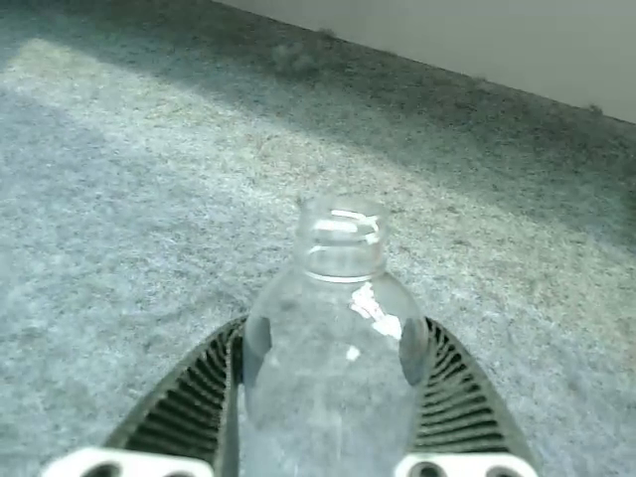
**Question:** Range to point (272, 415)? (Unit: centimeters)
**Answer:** 10.8 cm

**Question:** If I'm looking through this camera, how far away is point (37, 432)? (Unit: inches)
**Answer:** 6.4 in

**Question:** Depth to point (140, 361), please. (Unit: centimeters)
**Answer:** 18.5 cm

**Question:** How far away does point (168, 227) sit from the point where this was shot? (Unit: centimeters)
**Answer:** 23.9 cm

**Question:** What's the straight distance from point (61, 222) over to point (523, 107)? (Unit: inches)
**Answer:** 13.2 in

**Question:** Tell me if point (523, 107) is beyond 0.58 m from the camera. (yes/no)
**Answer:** No

